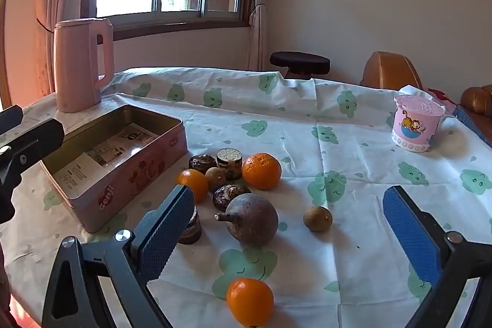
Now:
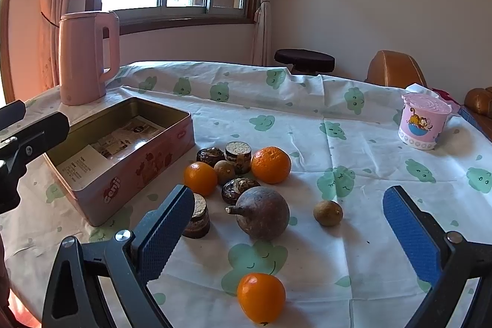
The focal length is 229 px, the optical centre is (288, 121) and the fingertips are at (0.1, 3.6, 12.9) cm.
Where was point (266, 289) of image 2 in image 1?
[254, 294]
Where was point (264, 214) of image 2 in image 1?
[253, 221]
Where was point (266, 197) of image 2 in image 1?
[255, 204]
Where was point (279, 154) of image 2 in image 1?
[269, 160]
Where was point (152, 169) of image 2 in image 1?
[145, 176]
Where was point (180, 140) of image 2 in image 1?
[173, 147]
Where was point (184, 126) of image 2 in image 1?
[176, 133]
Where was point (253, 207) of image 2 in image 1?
[242, 214]
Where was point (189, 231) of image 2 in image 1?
[181, 237]
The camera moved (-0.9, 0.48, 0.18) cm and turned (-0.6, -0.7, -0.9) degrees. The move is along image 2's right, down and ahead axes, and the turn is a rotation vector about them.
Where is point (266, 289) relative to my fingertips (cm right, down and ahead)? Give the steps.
In image 1: (254, 294)
Lens distortion: too large to triangulate
Depth: about 11.9 cm
Right of the camera: about -1.4 cm
Down from the camera: about 11.0 cm
From the fingertips = (right, down, depth) - fingertips = (-1.4, 11.0, 11.9) - (0.1, 3.6, 12.9) = (-1.5, 7.4, -1.0) cm
Between the fingers? no
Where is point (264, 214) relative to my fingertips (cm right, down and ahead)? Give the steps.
In image 1: (253, 221)
Lens distortion: too large to triangulate
Depth: about 17.1 cm
Right of the camera: about -1.9 cm
Down from the camera: about 7.5 cm
From the fingertips = (right, down, depth) - fingertips = (-1.9, 7.5, 17.1) - (0.1, 3.6, 12.9) = (-2.0, 3.9, 4.2) cm
Between the fingers? no
